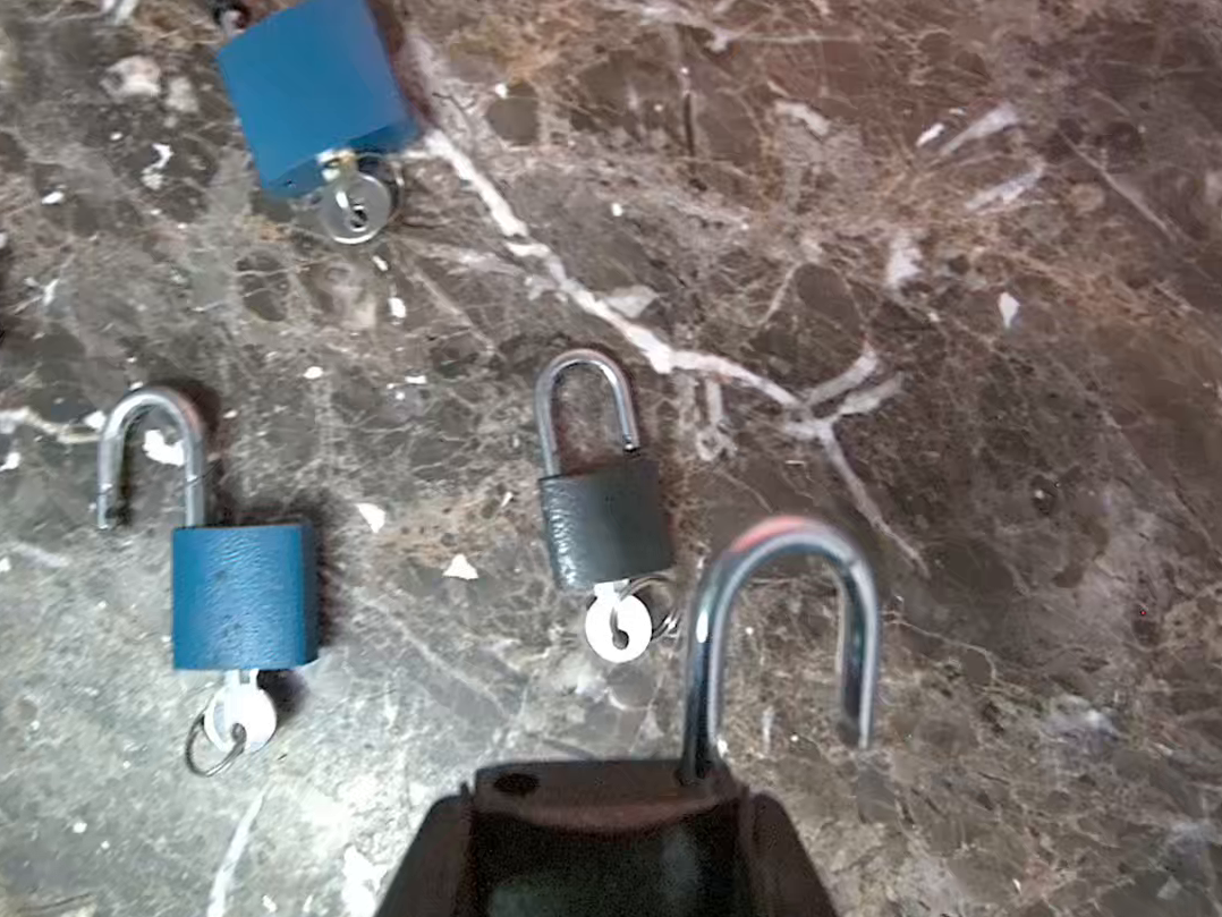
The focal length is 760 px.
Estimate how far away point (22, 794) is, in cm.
20.9
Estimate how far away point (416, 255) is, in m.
0.215
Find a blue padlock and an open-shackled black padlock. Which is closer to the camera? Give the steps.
Blue padlock: pixel (305, 64), depth ≈ 20.2 cm
Open-shackled black padlock: pixel (608, 909), depth ≈ 8.4 cm
Comparison: 8.4 < 20.2
Closer to the camera: open-shackled black padlock
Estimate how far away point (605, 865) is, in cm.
8.4
